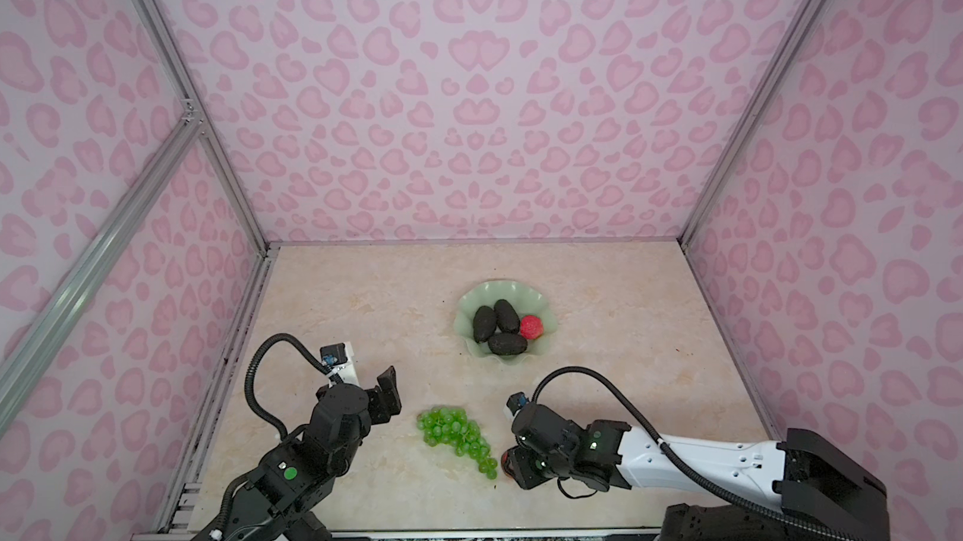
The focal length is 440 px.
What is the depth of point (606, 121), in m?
1.00
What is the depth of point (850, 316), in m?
0.78
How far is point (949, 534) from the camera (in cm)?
62.6
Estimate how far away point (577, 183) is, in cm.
113.0
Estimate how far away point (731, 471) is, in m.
0.48
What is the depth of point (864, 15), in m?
0.73
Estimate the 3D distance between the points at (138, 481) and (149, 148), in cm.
61.1
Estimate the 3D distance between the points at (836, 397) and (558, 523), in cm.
55.7
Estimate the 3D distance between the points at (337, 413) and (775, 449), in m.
0.49
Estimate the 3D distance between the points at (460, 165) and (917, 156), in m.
0.80
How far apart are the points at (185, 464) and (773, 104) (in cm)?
142.2
